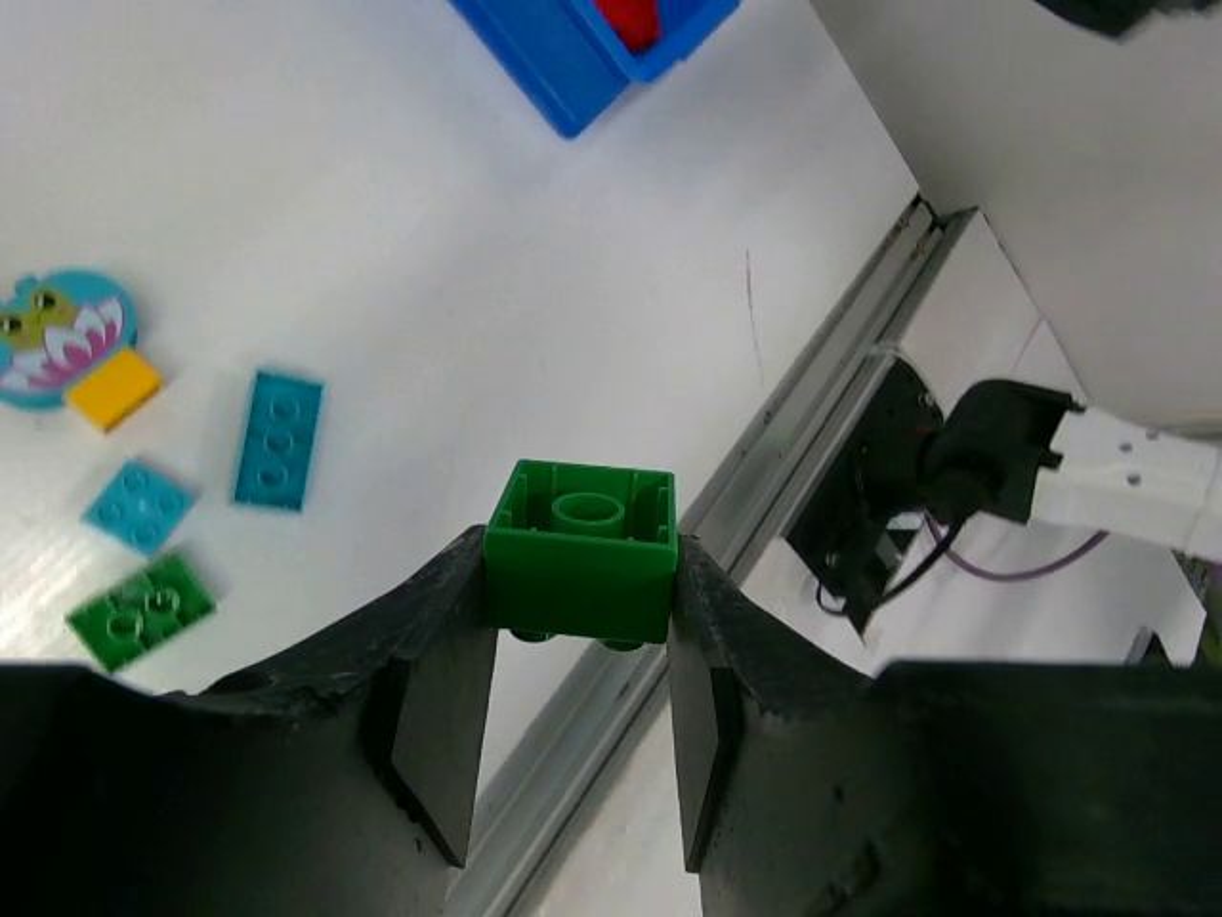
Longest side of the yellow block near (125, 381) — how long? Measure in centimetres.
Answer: 3.1 centimetres
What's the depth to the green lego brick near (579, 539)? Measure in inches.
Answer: 5.2 inches
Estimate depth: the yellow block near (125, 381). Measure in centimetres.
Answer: 31.0 centimetres
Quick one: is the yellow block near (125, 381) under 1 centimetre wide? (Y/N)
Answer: N
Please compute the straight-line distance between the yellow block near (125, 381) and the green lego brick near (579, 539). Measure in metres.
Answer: 0.271 metres
